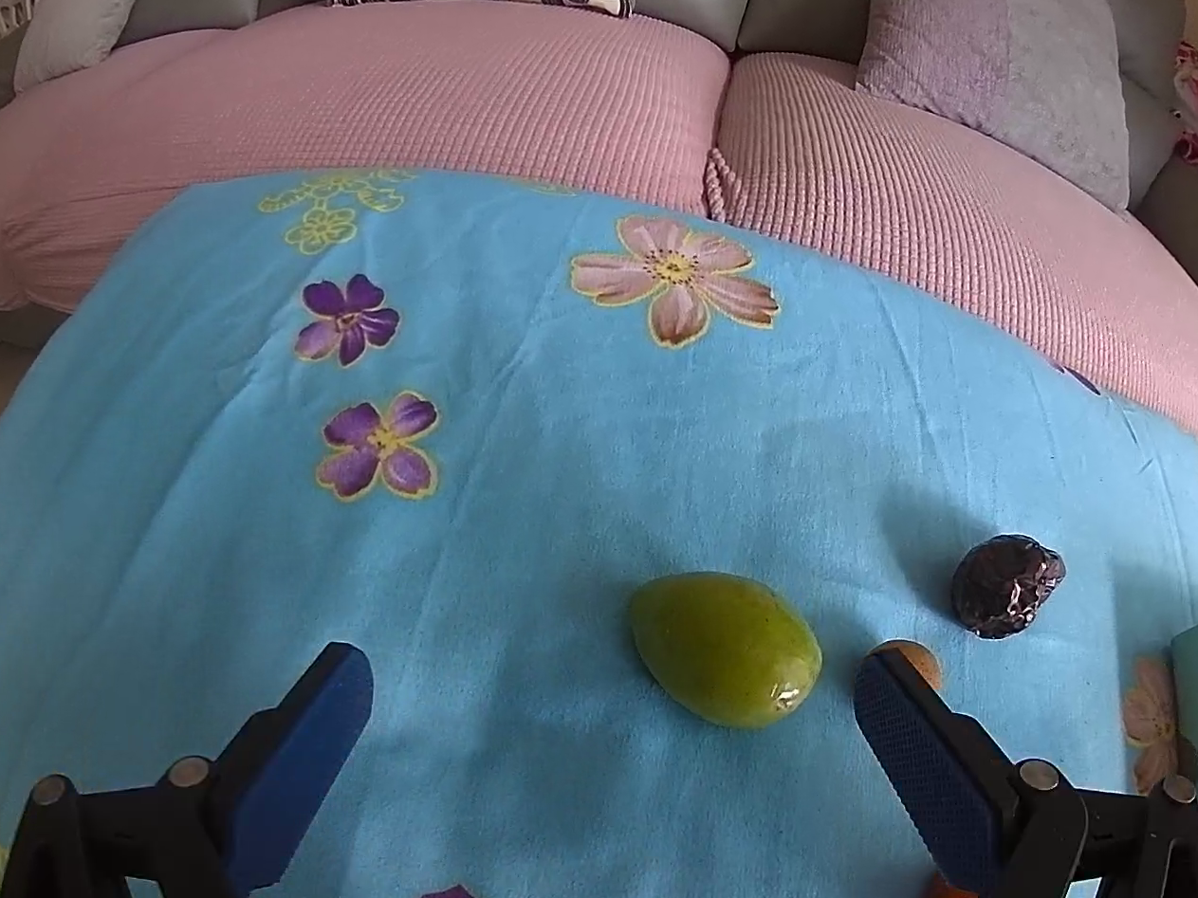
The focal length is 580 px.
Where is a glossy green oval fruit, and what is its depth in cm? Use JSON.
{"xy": [725, 650], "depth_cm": 13.4}
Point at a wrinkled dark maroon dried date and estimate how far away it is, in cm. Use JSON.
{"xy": [1007, 585], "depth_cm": 14.9}
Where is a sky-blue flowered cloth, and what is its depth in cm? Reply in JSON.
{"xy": [505, 417], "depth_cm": 18.6}
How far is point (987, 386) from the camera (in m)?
0.234
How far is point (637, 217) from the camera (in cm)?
25.4
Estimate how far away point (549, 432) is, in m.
0.186
